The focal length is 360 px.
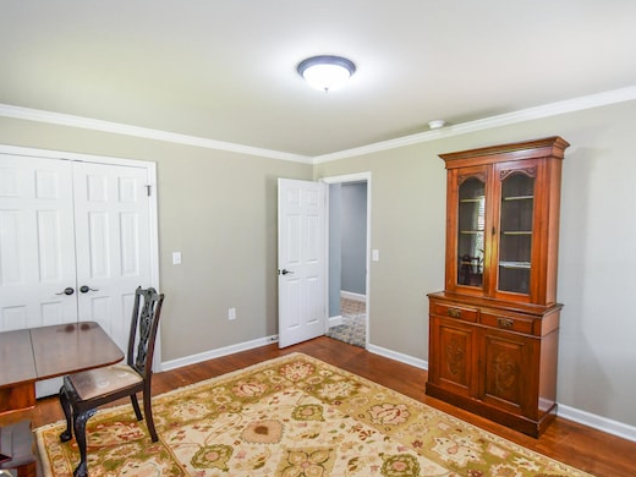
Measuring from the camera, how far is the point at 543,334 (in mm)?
2471

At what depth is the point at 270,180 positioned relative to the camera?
174 inches

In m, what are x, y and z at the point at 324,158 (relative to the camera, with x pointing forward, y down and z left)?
(4.69, -1.06, -0.09)

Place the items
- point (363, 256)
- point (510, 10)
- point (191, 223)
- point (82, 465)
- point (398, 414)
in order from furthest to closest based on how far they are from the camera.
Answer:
point (363, 256)
point (191, 223)
point (398, 414)
point (82, 465)
point (510, 10)

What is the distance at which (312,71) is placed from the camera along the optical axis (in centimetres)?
203

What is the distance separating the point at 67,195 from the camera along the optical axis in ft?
10.3

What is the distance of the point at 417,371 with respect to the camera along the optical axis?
3618 millimetres

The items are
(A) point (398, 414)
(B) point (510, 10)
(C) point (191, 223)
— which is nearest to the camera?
(B) point (510, 10)

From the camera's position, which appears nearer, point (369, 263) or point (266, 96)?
point (266, 96)

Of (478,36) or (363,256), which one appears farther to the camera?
(363,256)

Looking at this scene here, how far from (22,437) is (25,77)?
2.23m

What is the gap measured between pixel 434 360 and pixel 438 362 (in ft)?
0.12

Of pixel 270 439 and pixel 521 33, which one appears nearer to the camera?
pixel 521 33

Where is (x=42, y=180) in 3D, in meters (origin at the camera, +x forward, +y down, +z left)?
(3.04, -0.48, 2.28)

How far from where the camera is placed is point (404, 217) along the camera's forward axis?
378 centimetres

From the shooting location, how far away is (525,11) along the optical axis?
1514 millimetres

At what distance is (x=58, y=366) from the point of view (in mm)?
1997

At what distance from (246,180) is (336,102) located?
6.12 feet

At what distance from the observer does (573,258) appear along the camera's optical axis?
2.65 m

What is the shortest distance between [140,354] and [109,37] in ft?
6.62

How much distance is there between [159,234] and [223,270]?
0.80 m

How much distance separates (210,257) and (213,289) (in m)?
0.36

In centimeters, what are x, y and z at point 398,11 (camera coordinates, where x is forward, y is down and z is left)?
(153, -99, -35)
